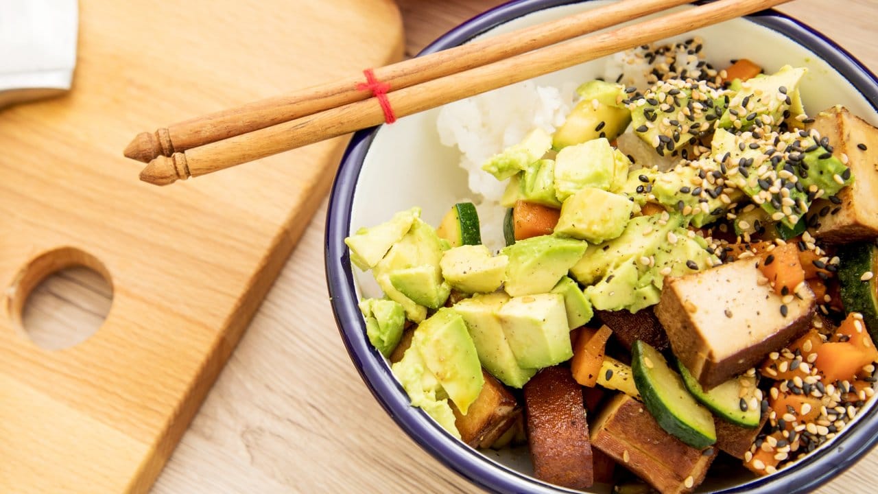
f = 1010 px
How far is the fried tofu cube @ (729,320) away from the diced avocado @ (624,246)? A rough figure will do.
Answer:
34 millimetres.
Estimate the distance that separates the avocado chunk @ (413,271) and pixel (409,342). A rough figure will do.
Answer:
23 millimetres.
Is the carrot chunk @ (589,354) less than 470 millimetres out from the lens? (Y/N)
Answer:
Y.
